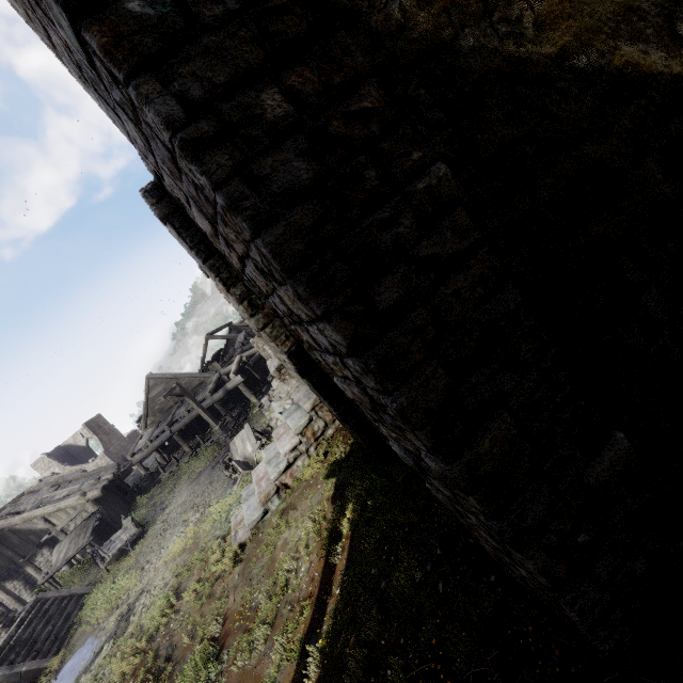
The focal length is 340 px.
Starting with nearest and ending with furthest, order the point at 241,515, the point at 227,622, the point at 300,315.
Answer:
the point at 300,315
the point at 227,622
the point at 241,515

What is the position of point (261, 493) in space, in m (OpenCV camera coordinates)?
(-2.49, 4.76, 10.70)

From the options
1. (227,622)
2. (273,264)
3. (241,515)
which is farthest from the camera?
(241,515)

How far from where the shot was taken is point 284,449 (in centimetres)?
1078

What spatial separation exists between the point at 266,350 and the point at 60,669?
48.9ft

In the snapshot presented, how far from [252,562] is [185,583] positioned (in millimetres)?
2943

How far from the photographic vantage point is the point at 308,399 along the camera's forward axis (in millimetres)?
11195

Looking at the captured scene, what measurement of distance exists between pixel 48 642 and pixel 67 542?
32.2ft

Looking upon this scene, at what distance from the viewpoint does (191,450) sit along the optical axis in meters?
24.4

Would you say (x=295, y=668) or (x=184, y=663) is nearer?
(x=295, y=668)

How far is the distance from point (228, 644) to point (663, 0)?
1270 cm

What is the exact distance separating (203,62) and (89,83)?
1.29 metres

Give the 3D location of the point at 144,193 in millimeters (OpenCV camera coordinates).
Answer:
(-3588, -2693, 6223)

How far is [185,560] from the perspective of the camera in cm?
1180

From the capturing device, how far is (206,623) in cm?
896

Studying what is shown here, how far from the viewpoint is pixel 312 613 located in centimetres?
661

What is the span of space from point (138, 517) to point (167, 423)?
20.8 ft

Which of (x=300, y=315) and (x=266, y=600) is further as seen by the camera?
(x=266, y=600)

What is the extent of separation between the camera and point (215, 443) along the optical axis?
2331 centimetres

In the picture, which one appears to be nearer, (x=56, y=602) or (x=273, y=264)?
(x=273, y=264)

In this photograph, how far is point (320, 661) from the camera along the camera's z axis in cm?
566

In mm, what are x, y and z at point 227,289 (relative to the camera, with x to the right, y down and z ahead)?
(-2224, -1013, 6684)

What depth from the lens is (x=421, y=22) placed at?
2588 millimetres
